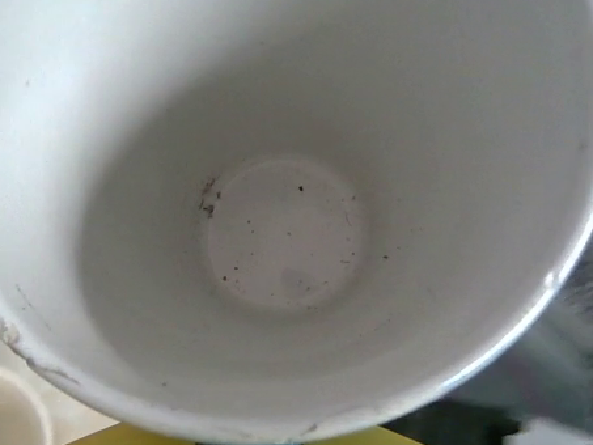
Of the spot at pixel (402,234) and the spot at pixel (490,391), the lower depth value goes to the spot at pixel (402,234).
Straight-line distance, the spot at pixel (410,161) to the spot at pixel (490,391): 53.2 centimeters.
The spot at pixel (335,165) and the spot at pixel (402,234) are 3.5 centimeters apart.
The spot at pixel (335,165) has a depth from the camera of 14.3 centimeters.
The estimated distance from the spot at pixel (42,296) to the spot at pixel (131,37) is 5.0 centimeters.
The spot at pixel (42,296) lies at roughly 6.7 centimeters from the camera.
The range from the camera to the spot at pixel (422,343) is 7.0 centimeters.
